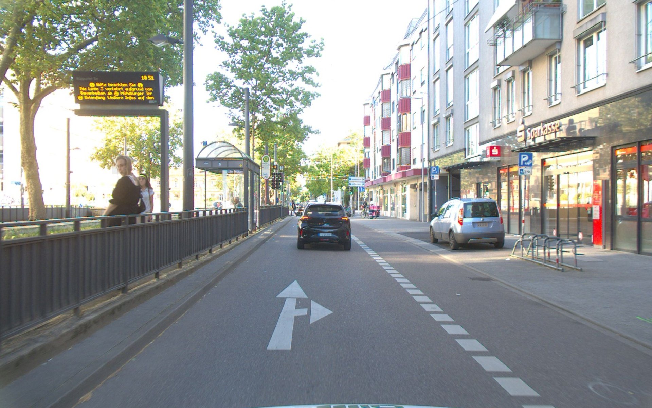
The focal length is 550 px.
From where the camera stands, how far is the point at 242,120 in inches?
1109

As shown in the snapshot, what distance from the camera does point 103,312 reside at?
5872 mm

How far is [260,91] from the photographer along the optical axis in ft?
90.4

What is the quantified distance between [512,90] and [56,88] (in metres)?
23.5

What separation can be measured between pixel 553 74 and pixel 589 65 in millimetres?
2037

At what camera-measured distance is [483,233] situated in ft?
56.5

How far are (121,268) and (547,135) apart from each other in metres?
16.0

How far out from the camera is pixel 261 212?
23.9 meters

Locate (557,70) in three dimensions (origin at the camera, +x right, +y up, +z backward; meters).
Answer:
(8.27, 4.54, -20.05)

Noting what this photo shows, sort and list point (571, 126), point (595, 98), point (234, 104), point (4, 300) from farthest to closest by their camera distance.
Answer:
point (234, 104) → point (571, 126) → point (595, 98) → point (4, 300)

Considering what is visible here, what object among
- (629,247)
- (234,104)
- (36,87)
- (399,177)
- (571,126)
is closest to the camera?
(629,247)

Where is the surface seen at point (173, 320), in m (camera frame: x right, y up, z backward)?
(-1.94, -1.39, -6.71)

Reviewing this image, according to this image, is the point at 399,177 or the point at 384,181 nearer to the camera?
the point at 399,177

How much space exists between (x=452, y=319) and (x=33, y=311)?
4933mm

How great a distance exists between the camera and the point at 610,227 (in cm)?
1652

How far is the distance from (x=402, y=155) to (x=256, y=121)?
2261 centimetres

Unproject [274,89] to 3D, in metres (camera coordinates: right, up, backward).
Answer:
(-2.81, 5.21, -27.04)

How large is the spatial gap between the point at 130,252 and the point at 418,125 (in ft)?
126

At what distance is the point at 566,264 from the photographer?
42.6ft

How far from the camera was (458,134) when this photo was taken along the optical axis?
107ft

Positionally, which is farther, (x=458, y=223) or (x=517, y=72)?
(x=517, y=72)

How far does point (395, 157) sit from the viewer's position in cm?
5478

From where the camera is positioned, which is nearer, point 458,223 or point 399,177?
point 458,223
